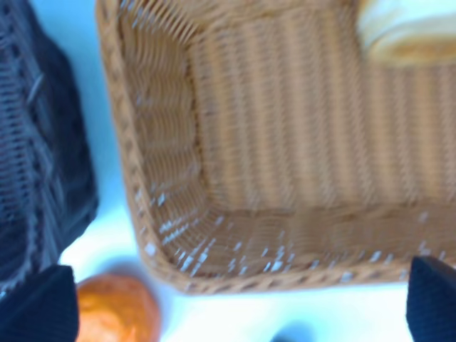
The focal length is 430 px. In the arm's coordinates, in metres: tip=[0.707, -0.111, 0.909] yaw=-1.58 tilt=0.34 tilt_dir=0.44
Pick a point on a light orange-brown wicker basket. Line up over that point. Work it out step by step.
Light orange-brown wicker basket: pixel (290, 163)
Going straight down, the gripper lands at: (273, 194)
Offset right in the image ≈ 0.012 m
Offset up in the image ≈ 0.022 m
Image right, in the arm's axes = (cos(yaw), sin(yaw)) = (cos(-1.58), sin(-1.58)) = (-0.009, -1.000)
Image up, in the arm's axes = (-sin(yaw), cos(yaw)) = (1.000, -0.009)
Move = offset right × image right + offset up × image up = 0.012 × (-0.009, -1.000) + 0.022 × (1.000, -0.009) = (0.022, -0.012) m
New position = tip + move = (0.707, -0.111) + (0.022, -0.012) = (0.729, -0.123) m
Distance to move = √(0.022² + (-0.012)²) = 0.025 m
Lined up to begin with (within 0.02 m)? 0.025 ≥ 0.02, so no
